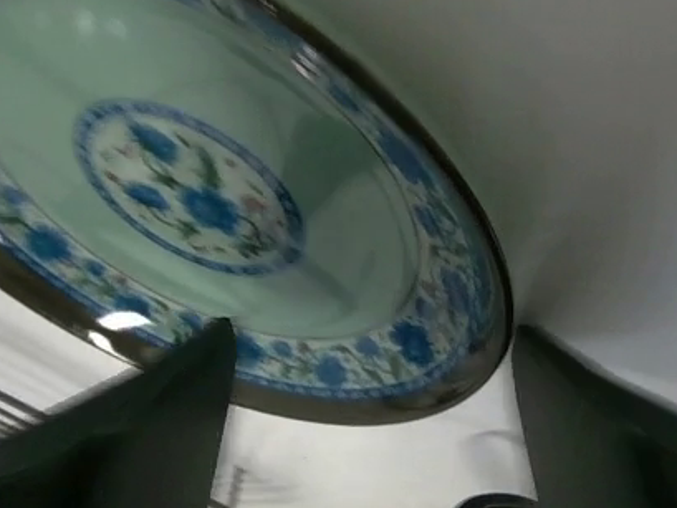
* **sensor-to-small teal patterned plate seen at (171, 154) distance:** 5 inches.
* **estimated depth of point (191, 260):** 7 inches.
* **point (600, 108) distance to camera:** 4 inches.
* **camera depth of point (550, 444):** 4 inches.
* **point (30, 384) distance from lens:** 13 inches.
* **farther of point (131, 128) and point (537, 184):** Point (131, 128).
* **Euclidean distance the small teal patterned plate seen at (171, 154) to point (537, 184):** 3 inches.
